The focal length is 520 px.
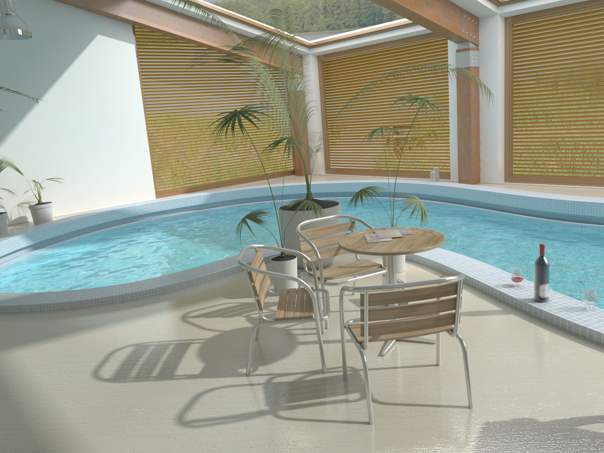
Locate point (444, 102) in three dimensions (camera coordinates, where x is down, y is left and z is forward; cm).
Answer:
(-260, -300, 1102)

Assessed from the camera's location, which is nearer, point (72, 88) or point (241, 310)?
point (241, 310)

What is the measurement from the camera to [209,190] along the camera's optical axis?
40.6ft

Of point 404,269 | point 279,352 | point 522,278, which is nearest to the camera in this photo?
point 279,352

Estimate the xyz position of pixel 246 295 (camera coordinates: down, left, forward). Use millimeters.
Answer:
(635, 510, 4790)

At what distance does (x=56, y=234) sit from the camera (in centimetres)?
898

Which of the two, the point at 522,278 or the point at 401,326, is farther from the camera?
the point at 522,278

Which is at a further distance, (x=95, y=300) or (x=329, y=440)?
(x=95, y=300)

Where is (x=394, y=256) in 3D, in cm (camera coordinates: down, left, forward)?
(20, -62, 350)

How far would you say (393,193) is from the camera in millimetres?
10939

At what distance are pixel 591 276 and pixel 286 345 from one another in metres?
3.48

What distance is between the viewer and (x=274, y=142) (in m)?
4.36

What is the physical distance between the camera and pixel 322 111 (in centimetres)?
1350

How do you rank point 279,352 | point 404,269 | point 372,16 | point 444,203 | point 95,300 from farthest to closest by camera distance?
point 372,16, point 444,203, point 404,269, point 95,300, point 279,352

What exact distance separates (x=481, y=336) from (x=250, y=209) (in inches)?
306

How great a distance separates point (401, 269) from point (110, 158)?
25.4 ft

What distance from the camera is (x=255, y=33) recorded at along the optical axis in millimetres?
11988

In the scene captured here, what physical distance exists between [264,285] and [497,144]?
7.64 meters

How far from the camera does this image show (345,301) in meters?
4.45

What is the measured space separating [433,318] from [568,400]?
835 millimetres

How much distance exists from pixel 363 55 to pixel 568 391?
35.5ft

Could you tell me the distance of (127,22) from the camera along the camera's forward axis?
34.8ft

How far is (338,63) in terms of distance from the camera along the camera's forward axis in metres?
13.1
